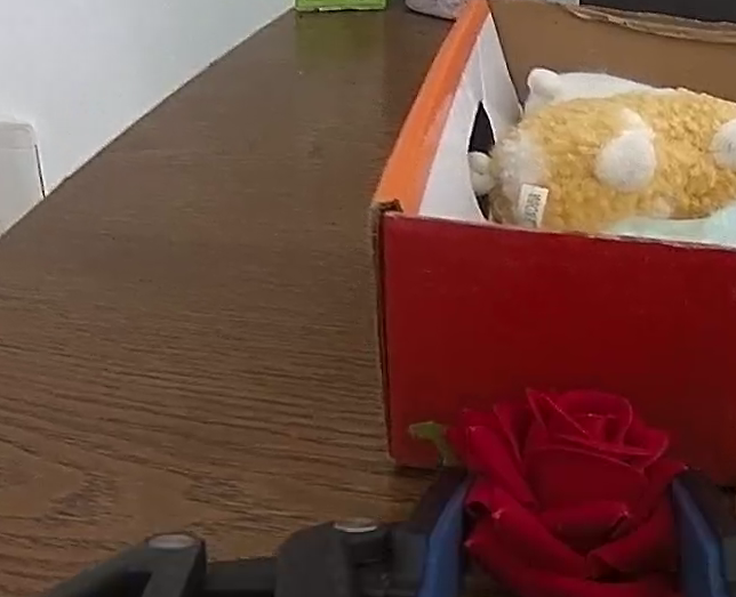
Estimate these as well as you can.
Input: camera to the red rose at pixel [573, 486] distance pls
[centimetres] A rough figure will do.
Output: 14 centimeters
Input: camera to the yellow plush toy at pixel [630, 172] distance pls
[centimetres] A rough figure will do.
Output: 24 centimeters
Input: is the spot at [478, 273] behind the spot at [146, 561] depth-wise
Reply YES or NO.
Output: YES
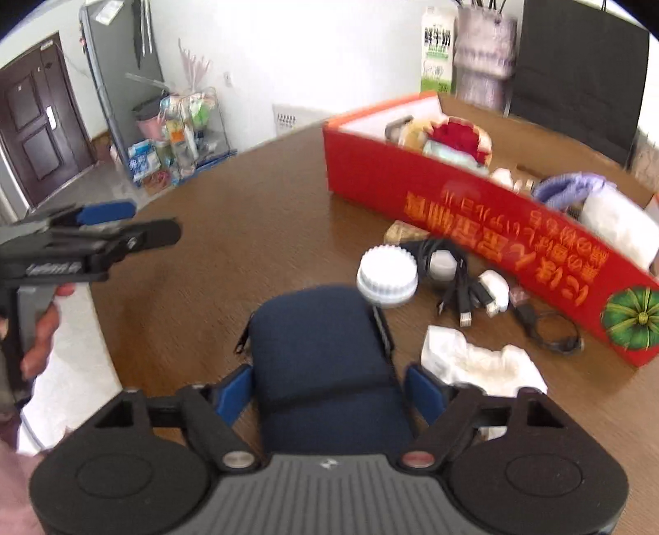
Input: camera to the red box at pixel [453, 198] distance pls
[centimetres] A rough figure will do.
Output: 19 centimeters
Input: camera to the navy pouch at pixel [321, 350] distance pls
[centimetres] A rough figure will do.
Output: 13 centimeters
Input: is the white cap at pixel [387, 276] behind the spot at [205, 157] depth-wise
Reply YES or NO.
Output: NO
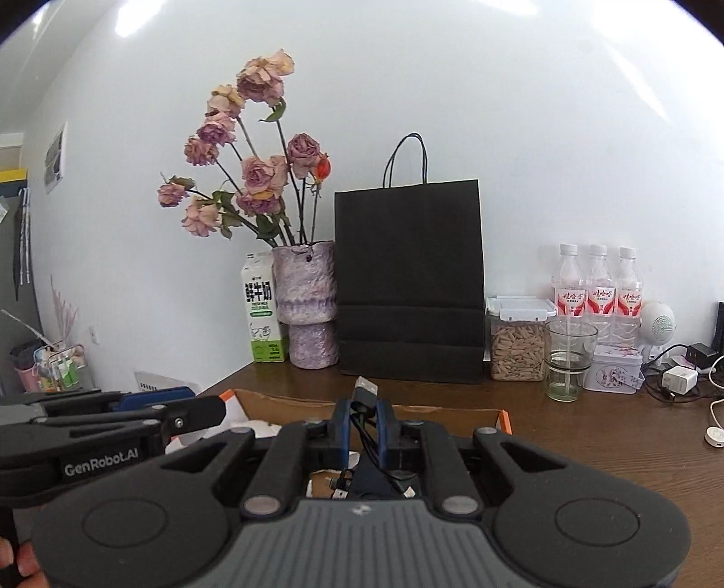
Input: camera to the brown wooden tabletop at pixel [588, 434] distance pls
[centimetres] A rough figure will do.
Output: 34 centimeters
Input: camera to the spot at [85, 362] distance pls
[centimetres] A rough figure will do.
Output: 127 centimeters
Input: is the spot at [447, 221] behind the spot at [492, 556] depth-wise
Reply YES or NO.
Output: YES
